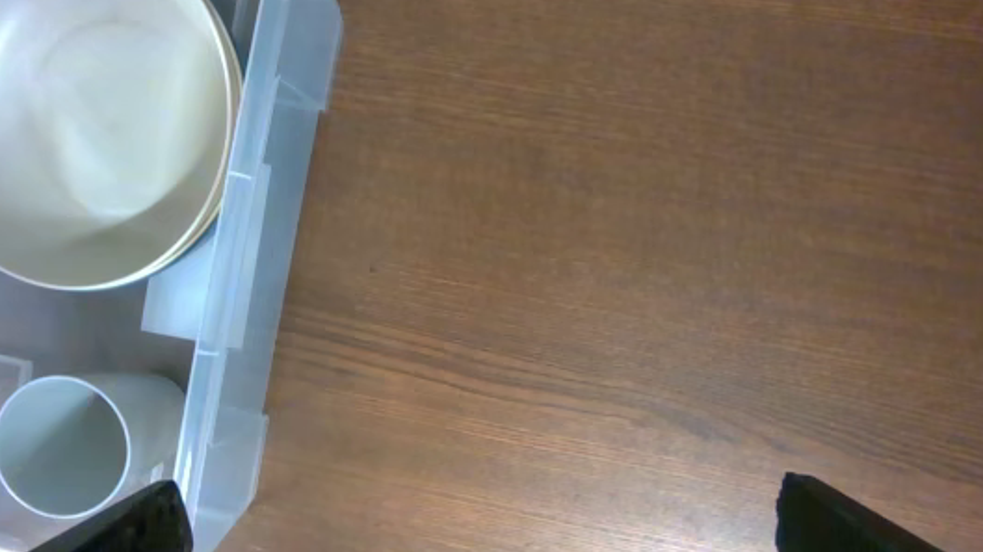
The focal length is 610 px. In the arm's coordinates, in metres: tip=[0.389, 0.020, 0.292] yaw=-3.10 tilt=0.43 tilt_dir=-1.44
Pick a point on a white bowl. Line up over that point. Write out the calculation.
White bowl: pixel (67, 82)
Where the gripper would land: (488, 347)
Gap right in the picture ≈ -0.267 m
Gap up in the picture ≈ 0.166 m
Picture right, in the arm's axes = (cos(yaw), sin(yaw)) = (cos(-3.10), sin(-3.10)) = (-0.999, -0.042)
Picture up, in the arm's axes = (-sin(yaw), cos(yaw)) = (0.042, -0.999)
Move = gap right × picture right + gap up × picture up = -0.267 × (-0.999, -0.042) + 0.166 × (0.042, -0.999) = (0.274, -0.155) m
Target = tip + move = (0.389, 0.020) + (0.274, -0.155) = (0.663, -0.135) m
Length of the move = √(0.274² + (-0.155)²) = 0.315 m
Lined up already (within 0.02 m)? 0.315 ≥ 0.02, so no
